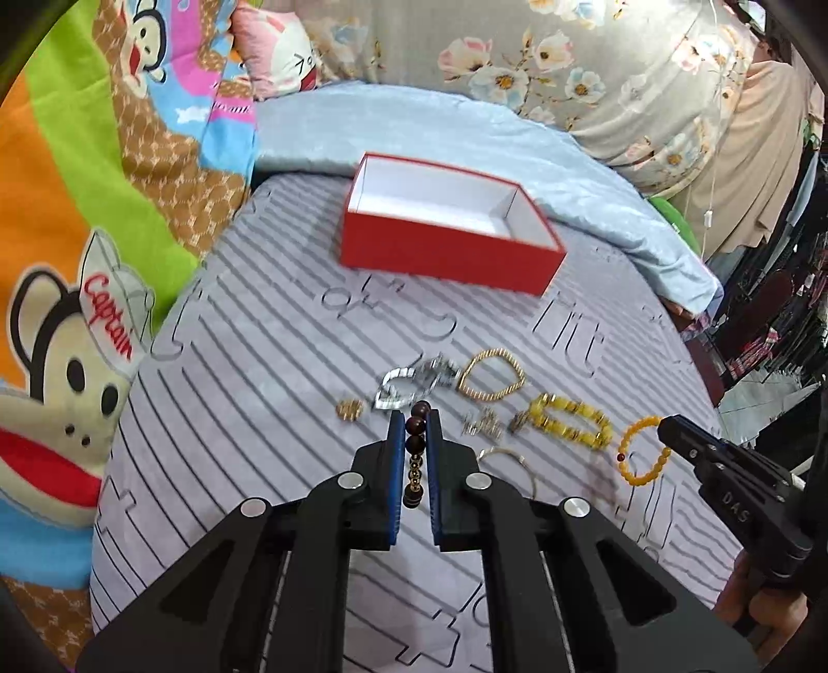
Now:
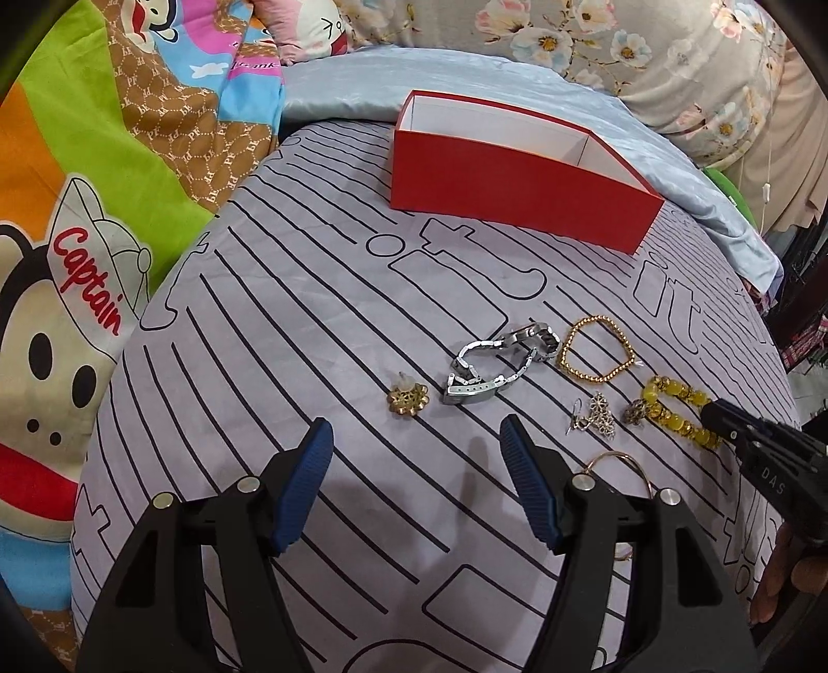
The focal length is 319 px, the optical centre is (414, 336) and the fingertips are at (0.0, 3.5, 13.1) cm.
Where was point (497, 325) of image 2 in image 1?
[414, 359]
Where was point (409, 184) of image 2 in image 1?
[355, 250]
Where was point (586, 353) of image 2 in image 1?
[483, 378]
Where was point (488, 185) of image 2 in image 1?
[416, 250]
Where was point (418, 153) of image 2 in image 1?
[362, 229]
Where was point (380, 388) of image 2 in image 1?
[331, 402]
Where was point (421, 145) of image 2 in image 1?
[364, 223]
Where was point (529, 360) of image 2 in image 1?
[433, 384]
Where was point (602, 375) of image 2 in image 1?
[493, 394]
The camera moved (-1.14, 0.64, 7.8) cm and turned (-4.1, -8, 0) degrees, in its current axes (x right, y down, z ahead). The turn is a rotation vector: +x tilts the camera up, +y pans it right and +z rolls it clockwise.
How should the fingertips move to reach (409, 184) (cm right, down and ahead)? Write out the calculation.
Same point in image 1: (355, 250)
Lens distortion: too large to triangulate
Estimated depth ≈ 21.3 cm
Right of the camera ≈ -0.4 cm
Down from the camera ≈ -11.1 cm
Offset = (right, down, depth) - fingertips = (-0.4, -11.1, 21.3) - (0.0, 3.5, 13.1) = (-0.4, -14.6, 8.2) cm
Between the fingers? no
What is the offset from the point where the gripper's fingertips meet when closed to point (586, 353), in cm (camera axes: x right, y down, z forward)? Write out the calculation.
Same point in image 1: (483, 378)
Lens distortion: too large to triangulate
Estimated depth ≈ 17.2 cm
Right of the camera ≈ 10.4 cm
Down from the camera ≈ 1.0 cm
Offset = (right, down, depth) - fingertips = (10.4, 1.0, 17.2) - (0.0, 3.5, 13.1) = (10.4, -2.5, 4.1) cm
Between the fingers? no
